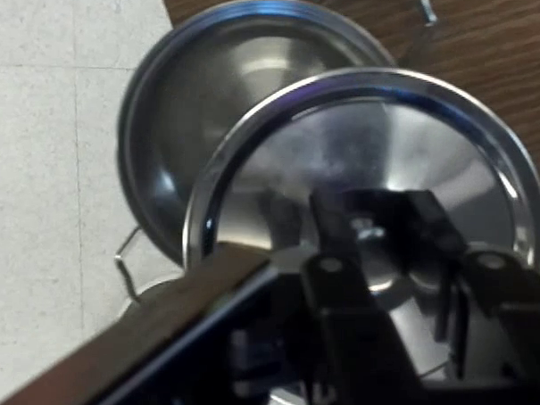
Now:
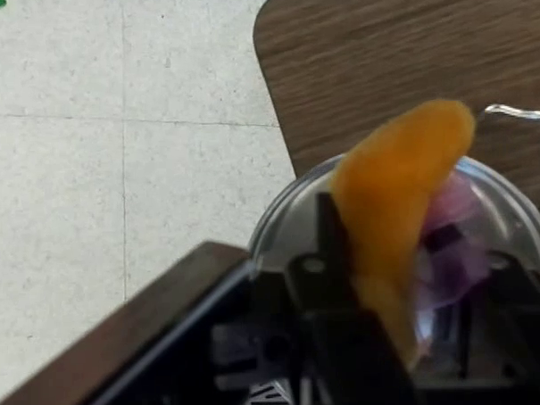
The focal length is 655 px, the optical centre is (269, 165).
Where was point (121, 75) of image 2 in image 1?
[71, 22]
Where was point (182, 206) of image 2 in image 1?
hidden
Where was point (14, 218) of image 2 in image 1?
out of view
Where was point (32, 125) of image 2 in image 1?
out of view
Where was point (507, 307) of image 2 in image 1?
on the gripper
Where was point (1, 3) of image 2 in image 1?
out of view
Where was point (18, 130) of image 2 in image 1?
out of view
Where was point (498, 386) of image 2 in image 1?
on the gripper
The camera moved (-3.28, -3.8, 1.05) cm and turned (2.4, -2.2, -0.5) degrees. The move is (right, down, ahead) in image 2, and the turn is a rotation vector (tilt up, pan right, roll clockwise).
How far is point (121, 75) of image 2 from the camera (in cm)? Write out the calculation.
In image 1: (71, 22)
Lens distortion: small
Without the rotation = (71, 22) rotated by (-2.4, 2.2, 0.5) degrees = (101, 50)
Disparity in y = 50 - 75 = -25 px
Pixels from centre = 50 - 165 = -115 px
Depth = (focal length × move down - pixels from centre × move ahead) / disparity = (655 × (-3.8) - (-115) × 1.05) / (-25) = (-2489 - (-120.75)) / (-25) = -2368.25 / (-25) = 94.7 cm
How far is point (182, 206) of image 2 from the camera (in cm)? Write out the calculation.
In image 1: hidden, so can't triangulate
Depth by eye ≈ 98.6 cm
